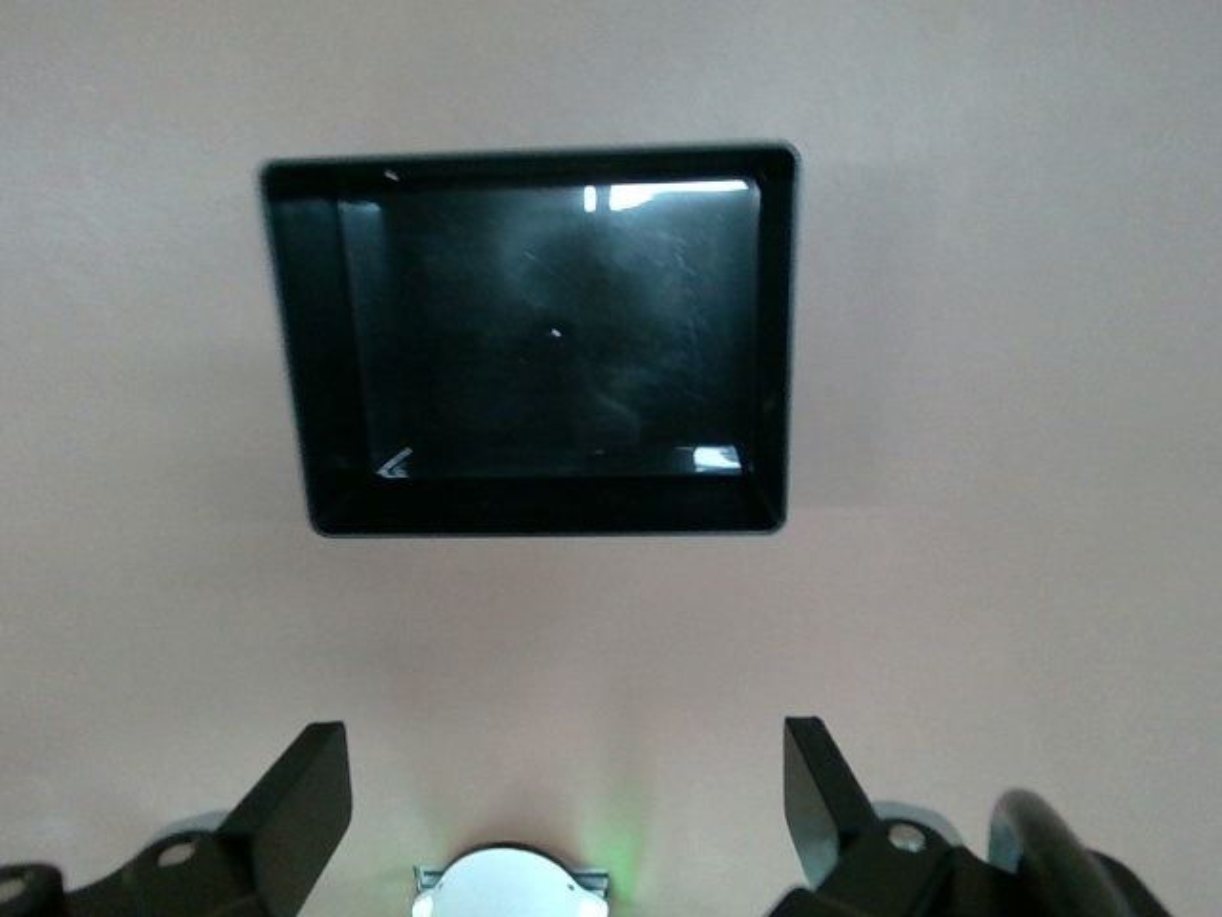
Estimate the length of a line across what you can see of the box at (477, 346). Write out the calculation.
Actual size ≈ 33.5 cm
Edge pixels: (286, 353), (790, 337)
Size in the image = √((790 − 286)² + (353 − 337)²) = 504 px
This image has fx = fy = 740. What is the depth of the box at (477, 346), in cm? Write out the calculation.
Depth = focal length × actual size ÷ size in the image = 740 × 33.5 ÷ 504 = 49.2 cm
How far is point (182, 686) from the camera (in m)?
0.669
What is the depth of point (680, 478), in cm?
57.4
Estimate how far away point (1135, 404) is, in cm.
54.2
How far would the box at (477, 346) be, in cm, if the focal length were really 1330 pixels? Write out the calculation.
Depth = focal length × actual size ÷ size in the image = 1330 × 33.5 ÷ 504 = 88.4 cm
